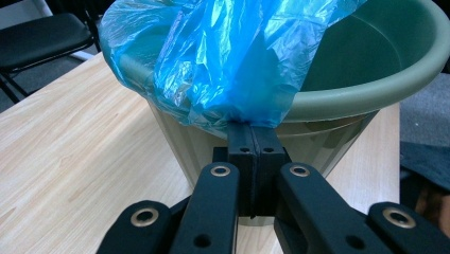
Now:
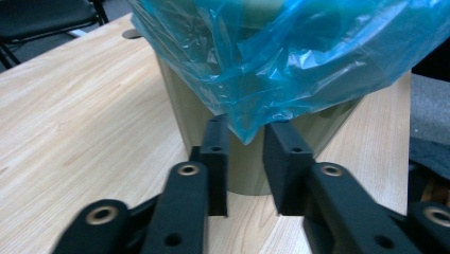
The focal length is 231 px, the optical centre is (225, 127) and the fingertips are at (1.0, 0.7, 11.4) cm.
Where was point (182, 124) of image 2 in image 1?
[176, 153]
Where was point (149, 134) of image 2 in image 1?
[147, 163]
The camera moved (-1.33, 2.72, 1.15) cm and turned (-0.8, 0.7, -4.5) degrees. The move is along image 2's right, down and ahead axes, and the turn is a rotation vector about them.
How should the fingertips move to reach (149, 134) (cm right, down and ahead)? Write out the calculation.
Same point in image 1: (147, 163)
Lens distortion: small
Without the rotation = (147, 163) rotated by (0.8, -0.7, 4.5) degrees = (142, 154)
Disparity in y = 154 − 134 = 20 px
Pixels from centre = 154 − 127 = 27 px
Depth = (focal length × move down − pixels from centre × move ahead) ÷ disparity = (231 × 2.72 − 27 × 1.15) ÷ 20 = (628.32 − 31.05) ÷ 20 = 597.27 ÷ 20 = 29.9 cm
Right of the camera = (x − centre x) × depth ÷ focal length = (149 − 225) × 29.9 ÷ 231 = -9.8 cm
Down from the camera = (y − centre y) × depth ÷ focal length = (134 − 127) × 29.9 ÷ 231 = 0.9 cm
Offset = (right, down, depth) − fingertips = (-9.8, 0.9, 29.9) − (1.0, 0.7, 11.4) = (-10.8, 0.2, 18.5) cm
Between the fingers? no
